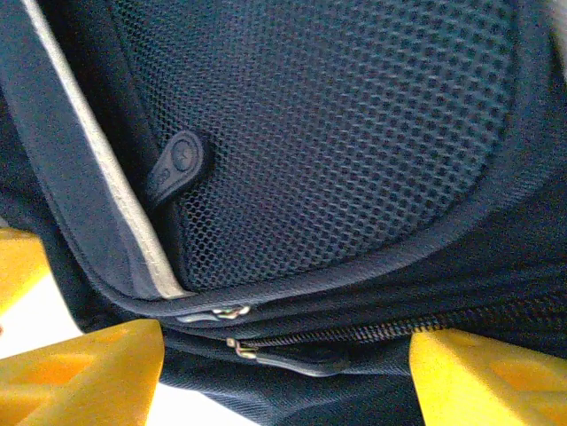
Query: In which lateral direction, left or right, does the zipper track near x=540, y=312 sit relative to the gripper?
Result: Right.
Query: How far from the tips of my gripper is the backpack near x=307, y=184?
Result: 0.044 meters.
